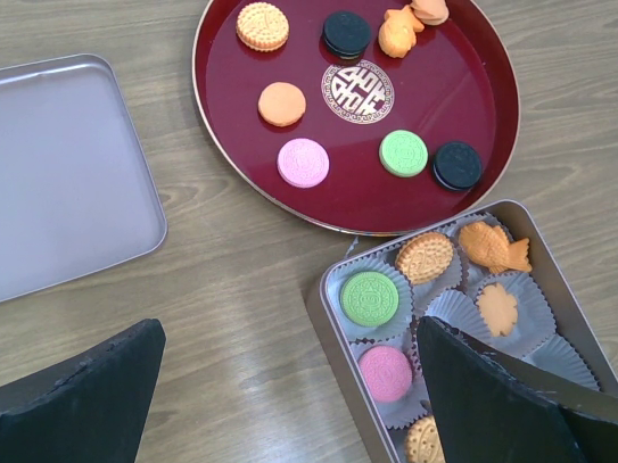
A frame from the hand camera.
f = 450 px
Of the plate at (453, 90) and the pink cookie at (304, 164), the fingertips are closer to the pink cookie.
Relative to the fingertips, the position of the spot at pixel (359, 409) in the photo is lower.
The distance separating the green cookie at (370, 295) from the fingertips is 21.0 centimetres.
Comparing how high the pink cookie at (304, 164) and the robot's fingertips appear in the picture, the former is higher.
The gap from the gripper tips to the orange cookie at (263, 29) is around 34.5 centimetres.
